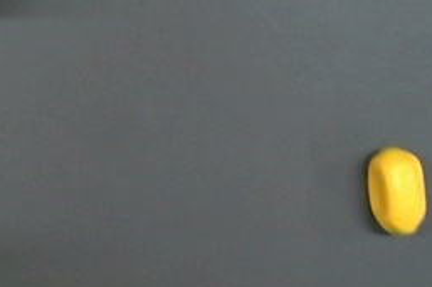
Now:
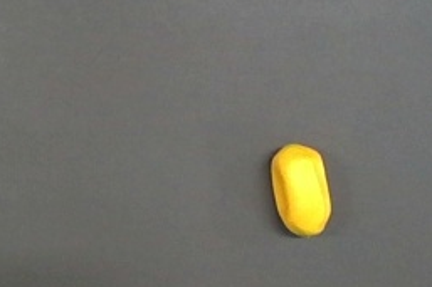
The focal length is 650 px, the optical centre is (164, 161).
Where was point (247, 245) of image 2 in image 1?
[340, 241]
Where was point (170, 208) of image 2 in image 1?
[269, 203]
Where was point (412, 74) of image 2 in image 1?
out of view
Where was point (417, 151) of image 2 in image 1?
out of view
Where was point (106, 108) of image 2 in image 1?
[216, 105]
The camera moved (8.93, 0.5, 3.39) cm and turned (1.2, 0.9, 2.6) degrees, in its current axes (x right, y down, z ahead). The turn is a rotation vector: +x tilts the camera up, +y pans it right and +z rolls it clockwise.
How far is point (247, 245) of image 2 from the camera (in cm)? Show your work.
Same point in image 1: (340, 241)
Lens distortion: small
Without the rotation = (340, 241) rotated by (-1.2, -0.9, -2.6) degrees = (333, 247)
Disparity in x = 333 − 247 = 86 px
Pixels from centre = 333 − 164 = 169 px
Depth = (focal length × move right − pixels from centre × move ahead) / disparity = (650 × 8.93 − 169 × 3.39) / 86 = (5804.5 − 572.91) / 86 = 5231.59 / 86 = 60.8 cm
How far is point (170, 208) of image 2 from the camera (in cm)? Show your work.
Same point in image 1: (269, 203)
Lens distortion: small
Without the rotation = (269, 203) rotated by (-1.2, -0.9, -2.6) degrees = (261, 212)
Disparity in x = 261 − 170 = 91 px
Pixels from centre = 261 − 164 = 97 px
Depth = (focal length × move right − pixels from centre × move ahead) / disparity = (650 × 8.93 − 97 × 3.39) / 91 = (5804.5 − 328.83) / 91 = 5475.67 / 91 = 60.2 cm
